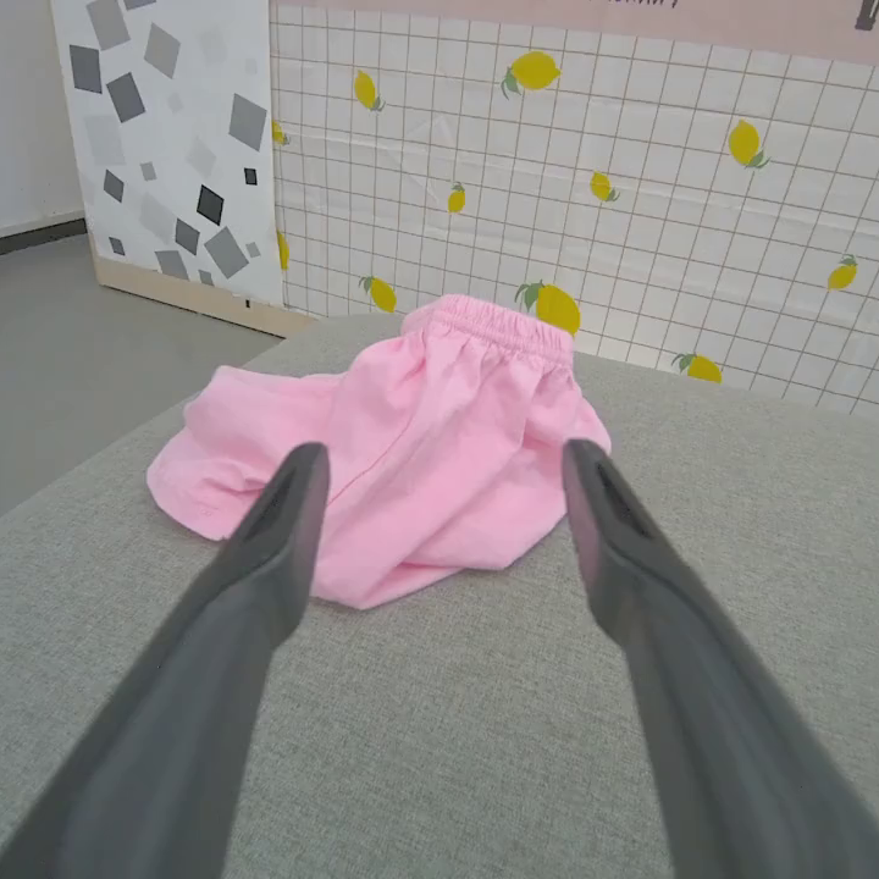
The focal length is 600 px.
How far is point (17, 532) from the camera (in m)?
0.313
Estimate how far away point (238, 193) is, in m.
1.164
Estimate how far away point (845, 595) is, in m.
0.278
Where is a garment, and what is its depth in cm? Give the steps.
Position in the image: (427, 427)
Edge pixels: (348, 368), (419, 590)
Size in the image = √((419 − 348)² + (590 − 368)²) = 233 px
Actual size ≈ 10.8 cm
Depth = focal length × actual size / size in the image = 600 × 10.8 / 233 = 27.8 cm
